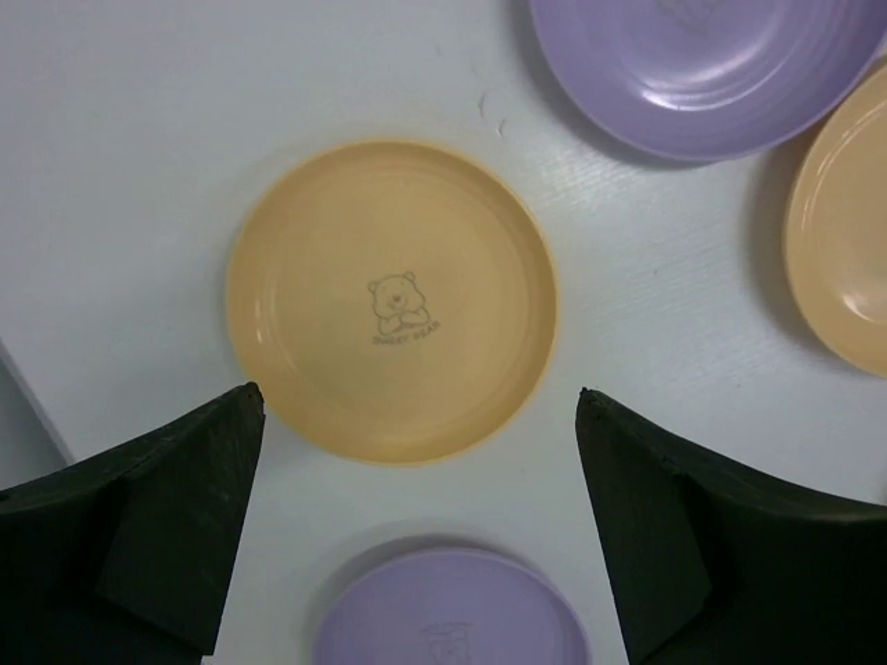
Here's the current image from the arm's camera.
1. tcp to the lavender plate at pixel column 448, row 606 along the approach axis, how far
Roughly 20 mm.
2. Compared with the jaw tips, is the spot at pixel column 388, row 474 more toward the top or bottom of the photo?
Bottom.
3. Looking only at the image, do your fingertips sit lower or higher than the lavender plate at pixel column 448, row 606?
Higher.
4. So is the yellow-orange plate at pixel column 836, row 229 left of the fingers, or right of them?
Right.
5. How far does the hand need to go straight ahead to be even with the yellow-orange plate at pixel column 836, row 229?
Roughly 174 mm.
